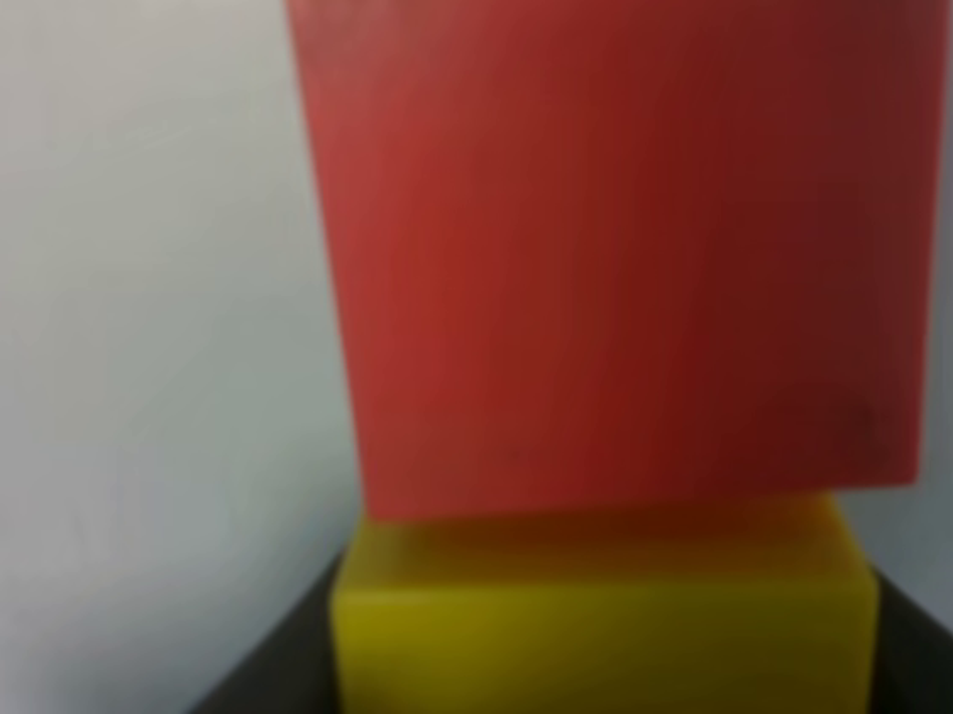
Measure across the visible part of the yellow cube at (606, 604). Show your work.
Real span ≈ 4.6 cm
Edge pixels: (330, 604), (877, 604)
Span in the image = 877 - 330 = 547 px
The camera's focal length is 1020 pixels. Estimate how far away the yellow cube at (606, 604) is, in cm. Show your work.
Depth = focal length * real span / span in the image = 1020 * 4.6 / 547 = 8.6 cm
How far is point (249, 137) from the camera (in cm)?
10.2
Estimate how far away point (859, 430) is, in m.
0.078
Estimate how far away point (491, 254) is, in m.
0.074
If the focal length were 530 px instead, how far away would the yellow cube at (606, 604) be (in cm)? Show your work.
Depth = focal length * real span / span in the image = 530 * 4.6 / 547 = 4.5 cm
